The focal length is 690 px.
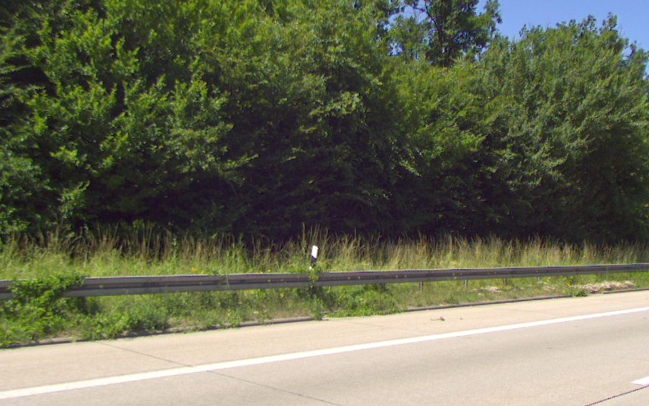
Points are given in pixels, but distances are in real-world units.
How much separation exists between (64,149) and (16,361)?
887 centimetres

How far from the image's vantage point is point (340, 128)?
21087 millimetres

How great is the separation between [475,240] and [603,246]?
9.22 meters

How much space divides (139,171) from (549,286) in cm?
1224

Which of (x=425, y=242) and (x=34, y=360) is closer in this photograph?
(x=34, y=360)

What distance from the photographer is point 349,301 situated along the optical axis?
14.8m

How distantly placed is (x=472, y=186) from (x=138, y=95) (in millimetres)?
12675

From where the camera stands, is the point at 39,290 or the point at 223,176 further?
the point at 223,176

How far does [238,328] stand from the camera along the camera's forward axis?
465 inches

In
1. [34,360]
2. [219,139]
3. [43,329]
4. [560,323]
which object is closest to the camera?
[34,360]

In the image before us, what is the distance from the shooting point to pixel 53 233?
53.0ft

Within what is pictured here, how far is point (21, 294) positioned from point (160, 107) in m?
7.32

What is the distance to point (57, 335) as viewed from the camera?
33.1 feet

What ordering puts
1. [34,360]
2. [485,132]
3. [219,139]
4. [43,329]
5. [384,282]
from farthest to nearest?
[485,132]
[219,139]
[384,282]
[43,329]
[34,360]

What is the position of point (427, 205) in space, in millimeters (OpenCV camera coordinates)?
(3664, 106, 24781)

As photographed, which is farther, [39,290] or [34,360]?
[39,290]

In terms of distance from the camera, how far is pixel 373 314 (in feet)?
47.4

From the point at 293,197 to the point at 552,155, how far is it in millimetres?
13103

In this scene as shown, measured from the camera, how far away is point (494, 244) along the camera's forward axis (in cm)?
2310

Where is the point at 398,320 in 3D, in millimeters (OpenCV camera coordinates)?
(1411, 2187, 13133)

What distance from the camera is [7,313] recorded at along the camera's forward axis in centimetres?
1028

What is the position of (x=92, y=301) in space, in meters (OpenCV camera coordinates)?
(-4.04, 1.66, 11.76)

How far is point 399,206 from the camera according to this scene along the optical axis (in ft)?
77.4
